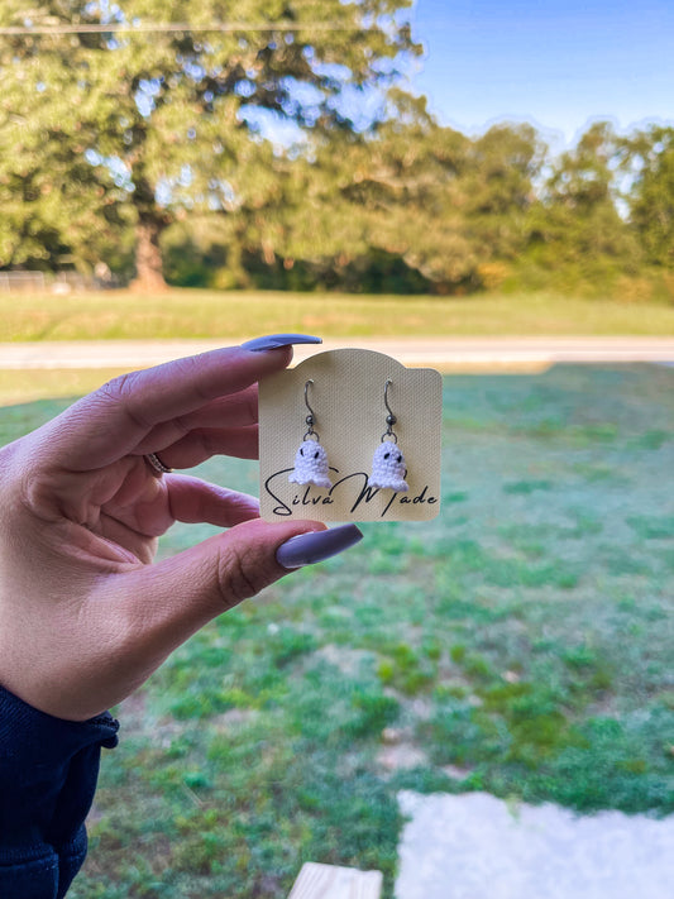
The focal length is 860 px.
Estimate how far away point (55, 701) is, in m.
0.24
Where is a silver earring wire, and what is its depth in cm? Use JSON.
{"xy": [388, 416], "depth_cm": 24.6}
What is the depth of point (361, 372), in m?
0.24
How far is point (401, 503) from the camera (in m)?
0.25
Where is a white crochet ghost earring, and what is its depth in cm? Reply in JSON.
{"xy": [388, 457], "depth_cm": 24.1}
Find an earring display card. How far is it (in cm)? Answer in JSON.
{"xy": [352, 439], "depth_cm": 24.7}
